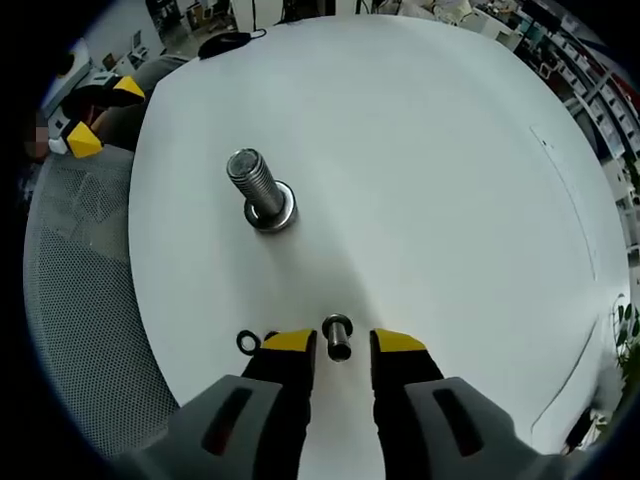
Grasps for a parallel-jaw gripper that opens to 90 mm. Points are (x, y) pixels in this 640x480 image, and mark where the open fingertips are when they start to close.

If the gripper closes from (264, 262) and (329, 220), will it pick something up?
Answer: No

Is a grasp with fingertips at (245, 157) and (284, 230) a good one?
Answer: Yes

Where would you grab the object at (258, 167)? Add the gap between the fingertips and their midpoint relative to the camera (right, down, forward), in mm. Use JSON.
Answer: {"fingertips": [[234, 213], [290, 173]], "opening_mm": 41, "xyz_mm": [-42, -27, 118]}

